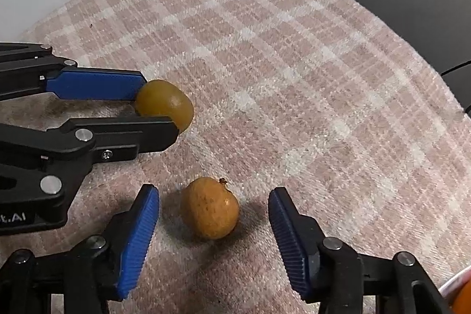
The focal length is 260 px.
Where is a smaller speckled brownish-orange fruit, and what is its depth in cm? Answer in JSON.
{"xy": [210, 213], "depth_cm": 11.0}
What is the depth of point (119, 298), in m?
0.061
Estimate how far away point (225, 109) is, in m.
0.158
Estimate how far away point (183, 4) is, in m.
0.209
